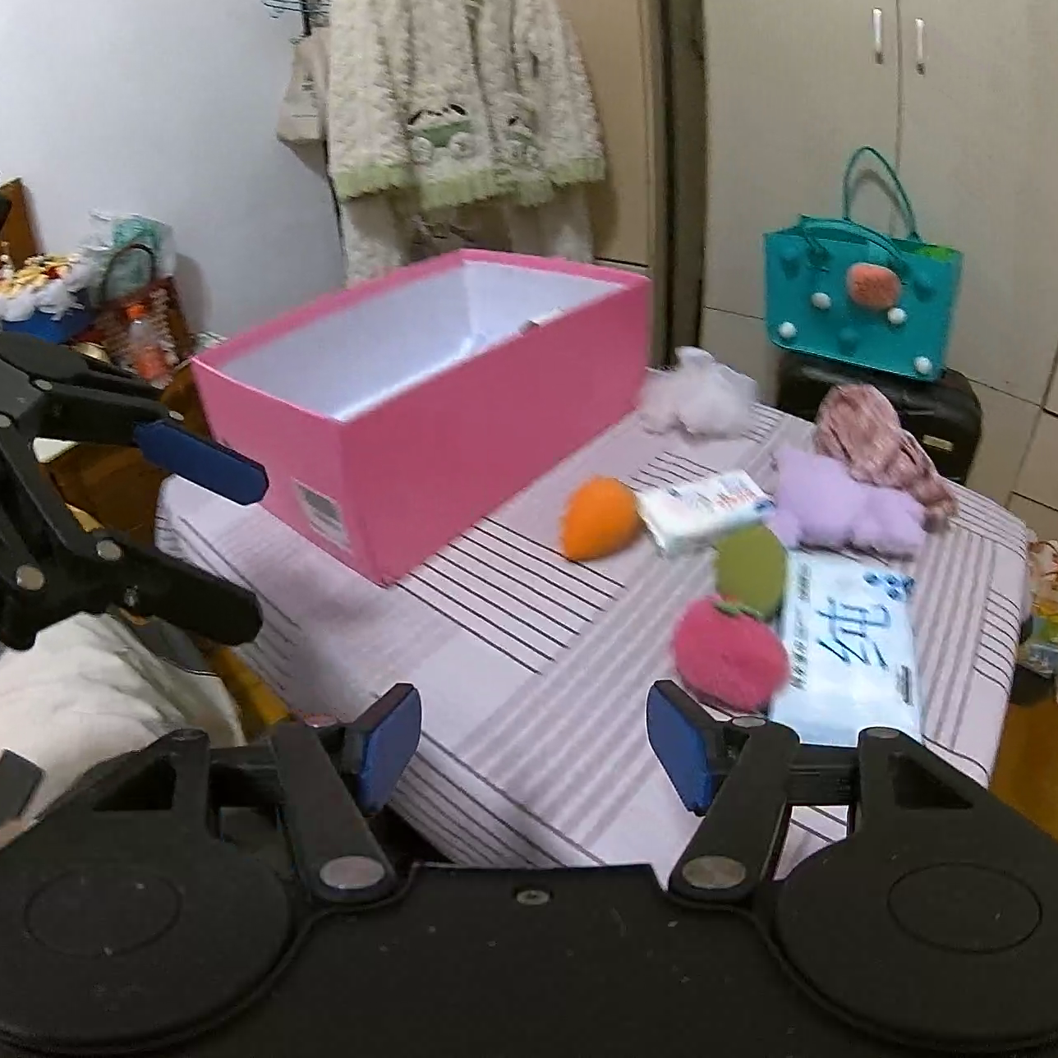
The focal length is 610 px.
<question>Sweeping your eyes left to right across the picture, which one do you see second, the purple plush at pixel (825, 507) or the plush toy at pixel (601, 522)?</question>
<answer>the purple plush</answer>
<question>After mirroring the image left-to-right, would the plush toy at pixel (601, 522) sit to the left or right of the purple plush at pixel (825, 507)?</question>
<answer>right</answer>
